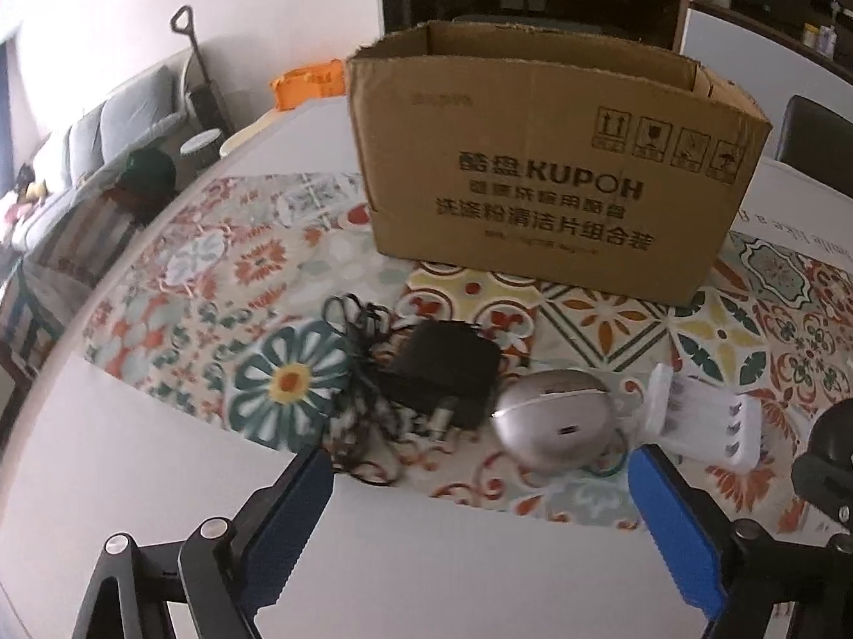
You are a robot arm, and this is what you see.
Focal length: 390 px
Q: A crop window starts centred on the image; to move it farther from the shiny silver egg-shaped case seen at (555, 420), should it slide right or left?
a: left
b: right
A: a
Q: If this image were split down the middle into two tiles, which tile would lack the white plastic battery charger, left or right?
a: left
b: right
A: a
